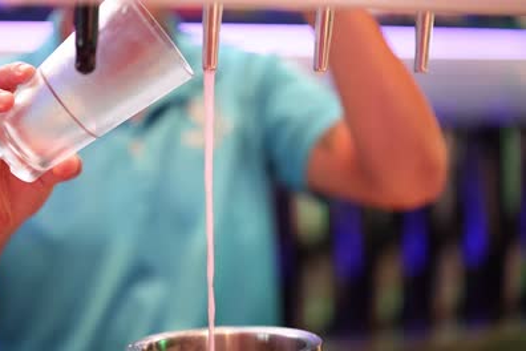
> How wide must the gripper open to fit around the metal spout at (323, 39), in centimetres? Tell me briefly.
From the image, the width of the metal spout at (323, 39) is estimated at 1.5 cm.
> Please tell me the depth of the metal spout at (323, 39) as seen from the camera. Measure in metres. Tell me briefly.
Relative to the camera, the metal spout at (323, 39) sits at a depth of 1.392 m.
